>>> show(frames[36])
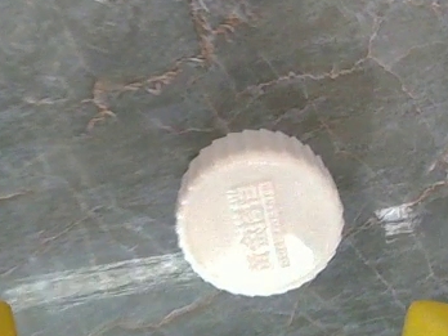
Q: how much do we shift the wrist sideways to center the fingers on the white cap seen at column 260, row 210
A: 0.5 inches right
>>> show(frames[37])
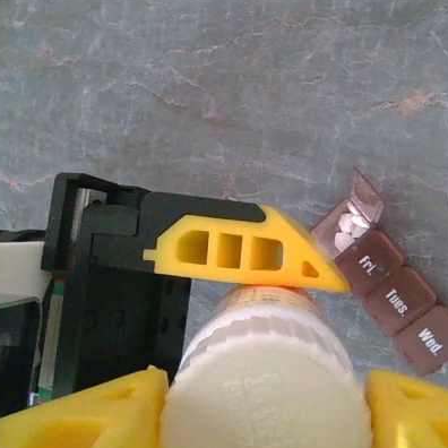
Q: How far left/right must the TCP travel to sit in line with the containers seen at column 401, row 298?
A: 3.1 inches right
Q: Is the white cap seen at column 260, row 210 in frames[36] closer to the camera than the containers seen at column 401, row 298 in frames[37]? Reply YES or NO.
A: YES
